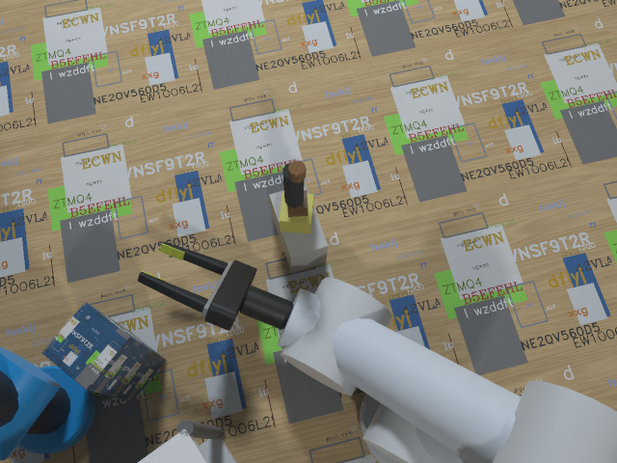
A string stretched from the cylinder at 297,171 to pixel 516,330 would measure 43.8 cm.
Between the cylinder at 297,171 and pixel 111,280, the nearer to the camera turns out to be the cylinder at 297,171.
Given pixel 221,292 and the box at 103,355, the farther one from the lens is pixel 221,292.
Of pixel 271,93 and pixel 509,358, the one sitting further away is pixel 271,93.
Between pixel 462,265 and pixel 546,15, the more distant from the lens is pixel 546,15.
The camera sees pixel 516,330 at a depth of 91.9 cm.
